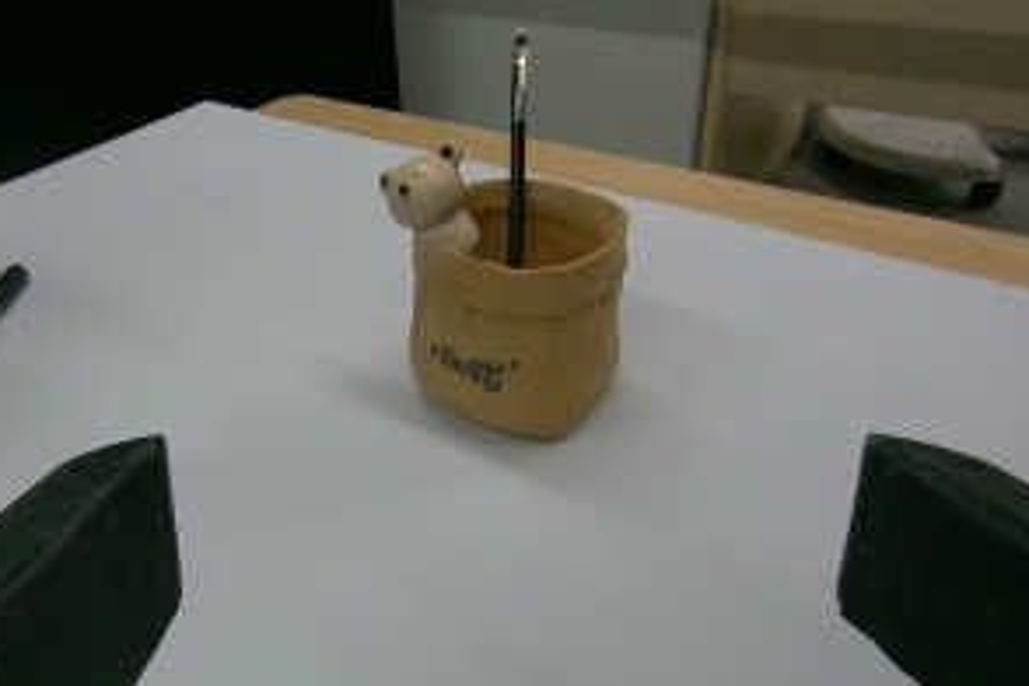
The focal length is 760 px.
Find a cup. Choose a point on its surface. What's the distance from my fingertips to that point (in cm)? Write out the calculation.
Where the fingertips would meet: pixel (498, 464), depth ≈ 11.2 cm
Cup: pixel (516, 337), depth ≈ 26.5 cm
Forward = object depth − fingertip depth = 26.5 − 11.2 = 15.3 cm
Right of the fingertips ≈ 1.8 cm
Down from the fingertips ≈ -3.5 cm
Distance = √(forward² + right² + down²) = √(15.3² + 1.8² + (-3.5)²) = 15.8 cm
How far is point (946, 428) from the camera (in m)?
0.283
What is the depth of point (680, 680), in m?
0.216
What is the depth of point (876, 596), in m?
0.092
